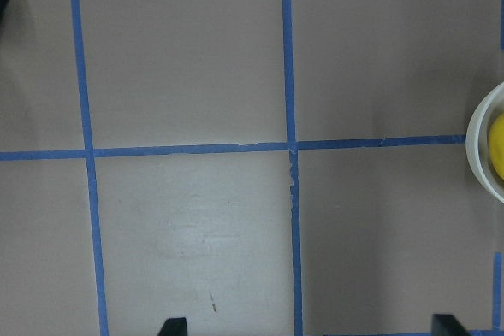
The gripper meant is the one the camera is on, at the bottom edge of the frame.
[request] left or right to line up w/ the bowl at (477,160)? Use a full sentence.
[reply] The side of the gripper that the bowl at (477,160) is on is the right.
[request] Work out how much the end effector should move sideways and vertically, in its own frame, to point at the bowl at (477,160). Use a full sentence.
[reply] It's 18.5 cm right and 5.2 cm up in the gripper's frame.
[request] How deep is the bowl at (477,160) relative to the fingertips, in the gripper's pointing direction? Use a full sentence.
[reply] Measured along the approach axis, the fingertips are short of the bowl at (477,160) by 24.1 cm.
